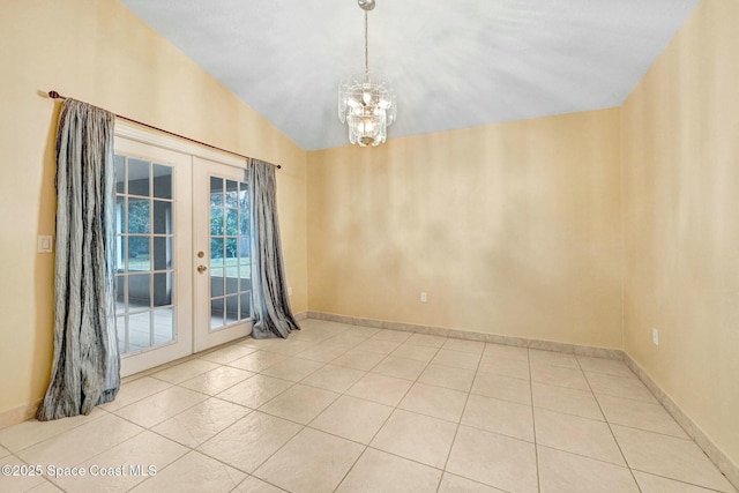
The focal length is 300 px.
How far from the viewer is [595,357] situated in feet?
10.2

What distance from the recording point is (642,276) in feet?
8.46

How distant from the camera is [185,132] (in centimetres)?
301

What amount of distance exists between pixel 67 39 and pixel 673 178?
442 centimetres

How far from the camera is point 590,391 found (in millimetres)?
2398

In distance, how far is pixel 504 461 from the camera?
1.64 m

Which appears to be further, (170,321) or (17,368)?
(170,321)

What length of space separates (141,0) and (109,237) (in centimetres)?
191

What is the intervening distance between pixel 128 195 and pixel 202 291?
1138 millimetres

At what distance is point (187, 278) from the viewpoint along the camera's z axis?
3.09 meters

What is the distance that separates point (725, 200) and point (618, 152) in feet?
5.41

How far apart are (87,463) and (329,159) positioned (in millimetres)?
3863

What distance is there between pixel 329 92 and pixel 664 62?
285cm

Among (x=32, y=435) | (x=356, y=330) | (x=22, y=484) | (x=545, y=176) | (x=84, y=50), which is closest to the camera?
(x=22, y=484)

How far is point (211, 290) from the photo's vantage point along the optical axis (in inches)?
134

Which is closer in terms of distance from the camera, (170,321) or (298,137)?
(170,321)

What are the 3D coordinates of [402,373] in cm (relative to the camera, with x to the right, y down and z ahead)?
(30, 115, 276)

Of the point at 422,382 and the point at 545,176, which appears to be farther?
the point at 545,176

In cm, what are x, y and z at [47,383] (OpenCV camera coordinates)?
(-223, 95, 212)

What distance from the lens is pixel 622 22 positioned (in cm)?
209

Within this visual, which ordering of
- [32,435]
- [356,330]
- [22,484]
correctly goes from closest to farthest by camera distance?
[22,484] → [32,435] → [356,330]

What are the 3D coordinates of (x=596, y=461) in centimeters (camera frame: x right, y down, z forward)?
(122, 115, 164)

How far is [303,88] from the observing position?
3324mm
